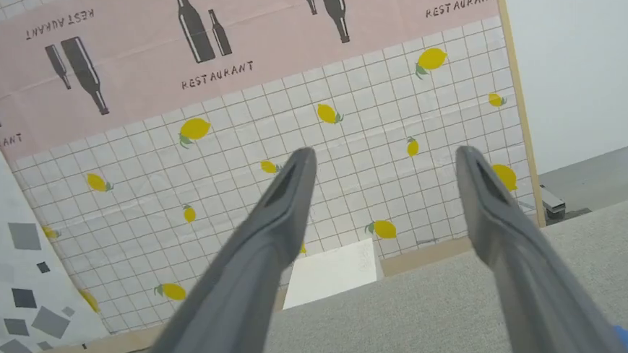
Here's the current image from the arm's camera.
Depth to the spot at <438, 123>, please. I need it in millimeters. 849 mm.
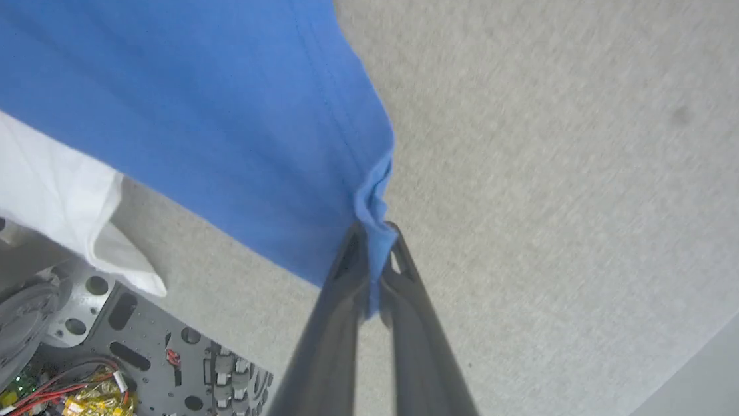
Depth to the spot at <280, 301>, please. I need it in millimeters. 180 mm.
